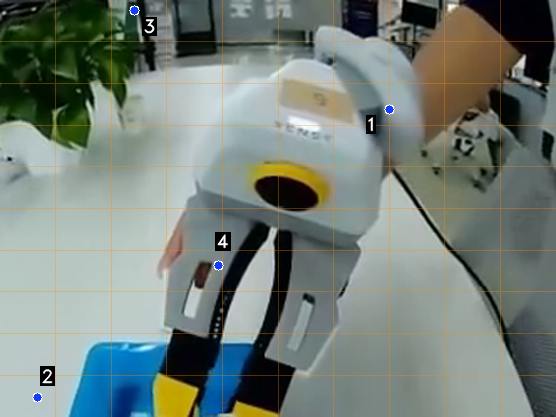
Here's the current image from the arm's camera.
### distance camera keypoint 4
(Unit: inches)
~6.3 inches

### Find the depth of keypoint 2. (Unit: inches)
~8.1 inches

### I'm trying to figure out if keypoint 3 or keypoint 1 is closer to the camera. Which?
keypoint 1

